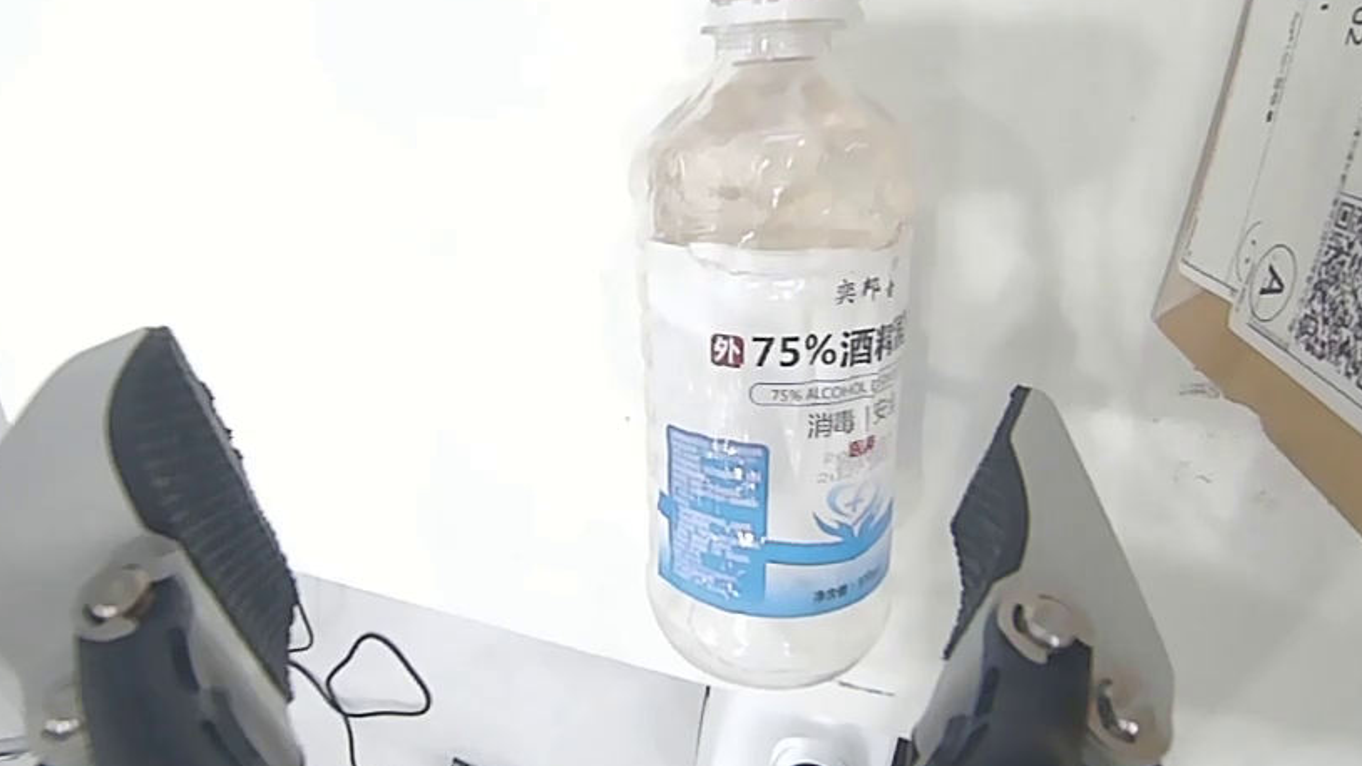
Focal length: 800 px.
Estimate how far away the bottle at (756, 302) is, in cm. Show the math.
Physical span ~ 5.8 cm
Endpoints: (643, 302), (907, 302)
Apparent span = 907 - 643 = 264 px
Distance from the camera = focal length * physical span / apparent span = 800 * 5.8 / 264 = 17.6 cm
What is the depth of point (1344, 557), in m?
0.214
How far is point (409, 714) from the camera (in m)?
1.199
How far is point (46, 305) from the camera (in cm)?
30.6
